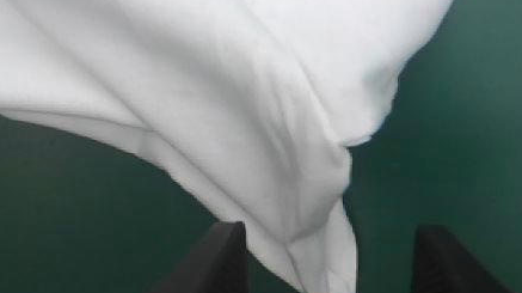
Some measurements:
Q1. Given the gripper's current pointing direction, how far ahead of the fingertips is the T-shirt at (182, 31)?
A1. About 6.0cm.

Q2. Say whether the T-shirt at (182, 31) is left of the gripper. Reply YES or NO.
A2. YES.

